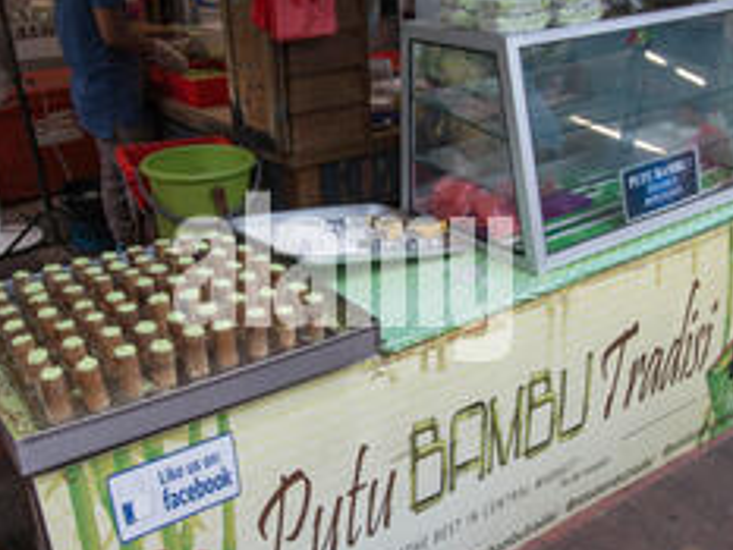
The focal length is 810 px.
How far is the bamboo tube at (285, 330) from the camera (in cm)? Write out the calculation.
Endpoints: (285, 303), (287, 350)
Actual size ≈ 12.5 cm
Apparent size = sqrt((287 - 285)^2 + (350 - 303)^2) = 47 px
Depth = focal length * actual size / apparent size = 810 * 12.5 / 47 = 215.4 cm
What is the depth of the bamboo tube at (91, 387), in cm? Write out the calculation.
Endpoints: (82, 357), (99, 412)
Actual size ≈ 13.3 cm
Apparent size = sqrt((99 - 82)^2 + (412 - 357)^2) = 58 px
Depth = focal length * actual size / apparent size = 810 * 13.3 / 58 = 185.7 cm
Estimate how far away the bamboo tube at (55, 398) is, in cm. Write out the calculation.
Endpoints: (48, 365), (61, 423)
Actual size ≈ 13.6 cm
Apparent size = sqrt((61 - 48)^2 + (423 - 365)^2) = 59 px
Depth = focal length * actual size / apparent size = 810 * 13.6 / 59 = 186.7 cm
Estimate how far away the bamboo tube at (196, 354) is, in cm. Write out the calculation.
Endpoints: (190, 322), (200, 378)
Actual size ≈ 14.3 cm
Apparent size = sqrt((200 - 190)^2 + (378 - 322)^2) = 57 px
Depth = focal length * actual size / apparent size = 810 * 14.3 / 57 = 203.2 cm
